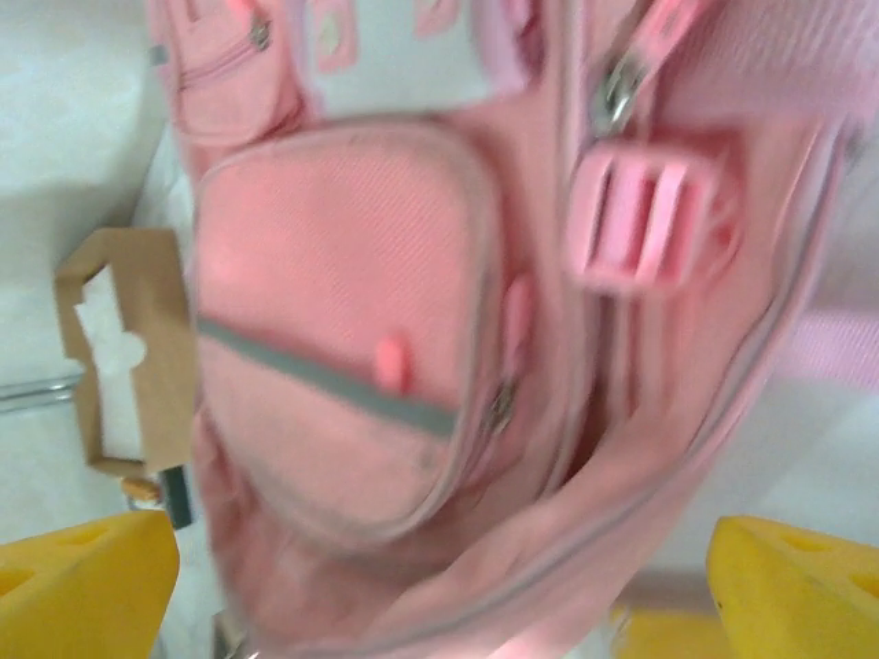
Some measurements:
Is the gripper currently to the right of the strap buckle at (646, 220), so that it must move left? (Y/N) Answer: N.
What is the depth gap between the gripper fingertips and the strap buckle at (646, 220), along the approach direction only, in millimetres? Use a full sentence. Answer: Projected onto the approach axis, the distance from the fingertips to the strap buckle at (646, 220) comes to 68 millimetres.
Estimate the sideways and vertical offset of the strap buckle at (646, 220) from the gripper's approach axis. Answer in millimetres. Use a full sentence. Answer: The alignment correction needed for the strap buckle at (646, 220) in the gripper's own frame is 52 millimetres right and 41 millimetres up.
